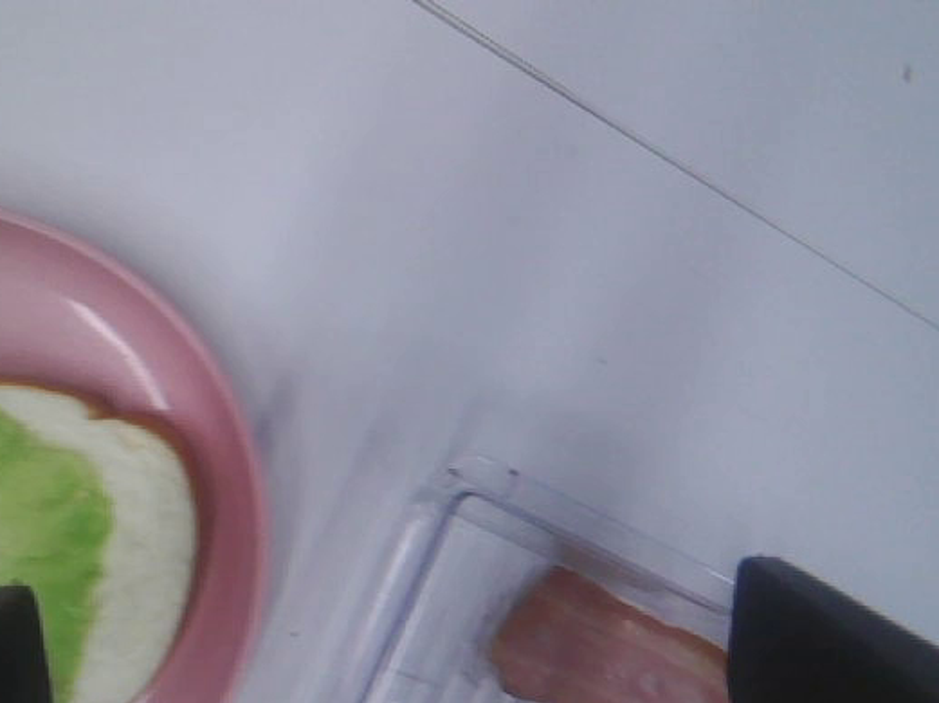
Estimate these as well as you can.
Straight-line range from the fingertips to the bacon strip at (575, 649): 9 in.
